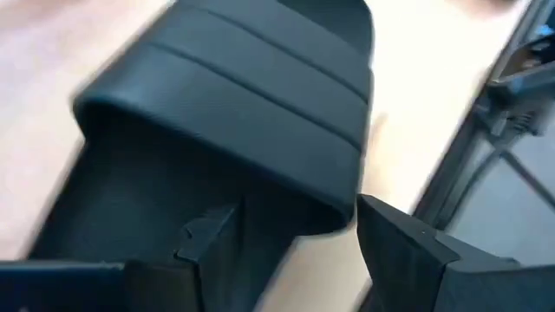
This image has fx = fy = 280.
the wide strap at (243, 95) in-plane TCP correction:
Left: 2 cm; up: 4 cm.
